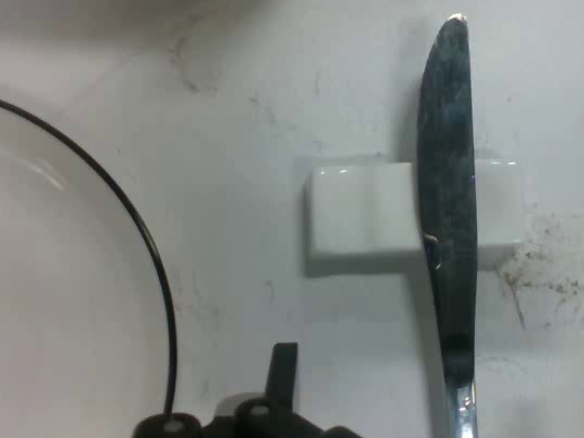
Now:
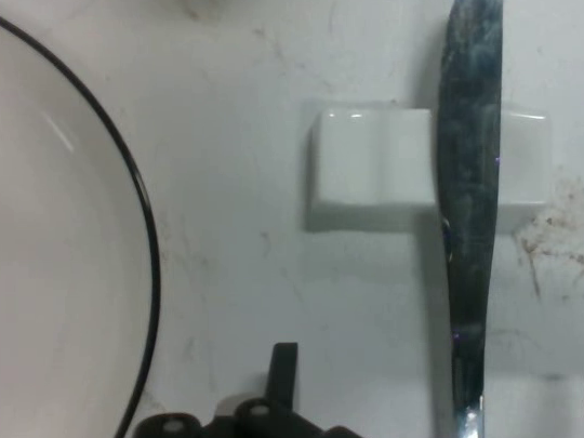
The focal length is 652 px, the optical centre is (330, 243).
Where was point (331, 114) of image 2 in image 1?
[322, 171]
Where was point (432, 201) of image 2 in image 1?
[418, 246]
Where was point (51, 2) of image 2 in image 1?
[64, 84]
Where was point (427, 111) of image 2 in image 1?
[409, 164]
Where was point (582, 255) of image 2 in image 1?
[560, 285]
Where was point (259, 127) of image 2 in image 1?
[257, 185]
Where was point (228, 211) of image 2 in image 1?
[234, 263]
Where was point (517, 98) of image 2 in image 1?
[490, 146]
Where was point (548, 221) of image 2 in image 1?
[527, 255]
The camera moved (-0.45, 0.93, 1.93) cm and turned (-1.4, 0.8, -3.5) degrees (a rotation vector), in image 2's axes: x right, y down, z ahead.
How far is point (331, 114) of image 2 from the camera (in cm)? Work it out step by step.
Same point in image 1: (322, 171)
Lens distortion: small
Without the rotation = (322, 171) rotated by (1.4, -0.8, 3.5) degrees = (318, 154)
Shift in y = 154 − 114 = 40 px
Pixels from centre = 154 − 243 = -89 px
Depth = (focal length × move down − pixels from centre × move ahead) ÷ shift = (652 × 0.93 − (-89) × 1.93) ÷ 40 = (606.36 − (-171.77)) ÷ 40 = 778.13 ÷ 40 = 19.5 cm
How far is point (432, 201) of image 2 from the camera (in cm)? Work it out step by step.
Same point in image 1: (418, 246)
Lens distortion: small
Without the rotation = (418, 246) rotated by (1.4, -0.8, 3.5) degrees = (409, 235)
Shift in y = 235 − 201 = 34 px
Pixels from centre = 235 − 243 = -8 px
Depth = (focal length × move down − pixels from centre × move ahead) ÷ shift = (652 × 0.93 − (-8) × 1.93) ÷ 34 = (606.36 − (-15.44)) ÷ 34 = 621.8 ÷ 34 = 18.3 cm
